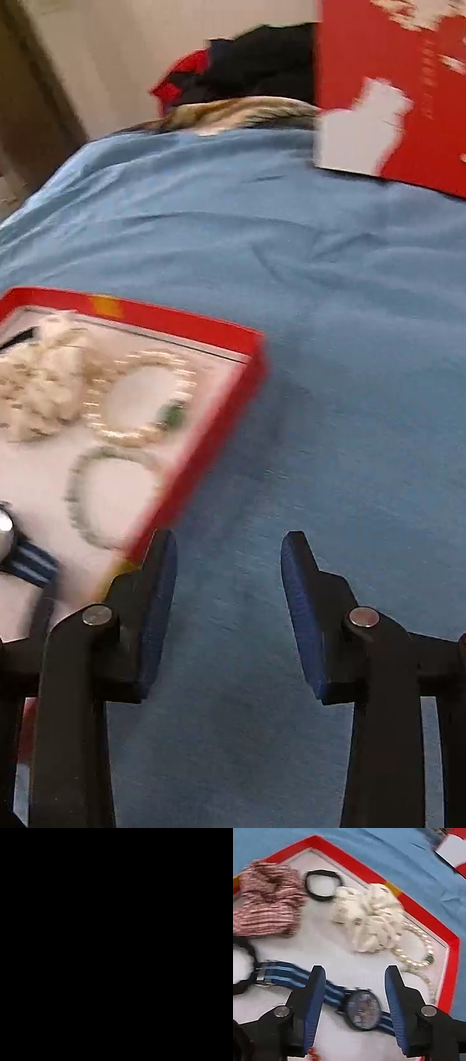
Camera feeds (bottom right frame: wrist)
From the viewpoint of this photo, the striped scrunchie seen at 269,901 is 0.18 metres away.
The camera is separated from the cream scrunchie seen at 371,918 by 0.22 metres.
The distance from the camera to the blue-striped watch seen at 361,1010 is 0.18 metres.
The distance between the lens and point 410,895 is 0.32 metres.
